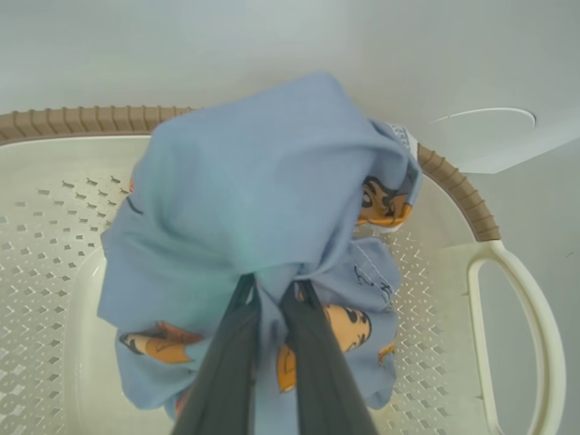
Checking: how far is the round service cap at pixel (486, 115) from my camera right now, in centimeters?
Depth: 21.9 cm.
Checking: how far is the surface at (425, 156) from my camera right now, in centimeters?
Depth: 16.2 cm.
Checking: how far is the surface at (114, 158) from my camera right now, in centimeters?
Depth: 14.2 cm.
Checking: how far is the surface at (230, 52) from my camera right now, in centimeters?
Depth: 13.0 cm.
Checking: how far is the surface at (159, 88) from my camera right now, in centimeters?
Depth: 14.9 cm.
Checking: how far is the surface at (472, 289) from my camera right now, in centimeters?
Depth: 17.0 cm.
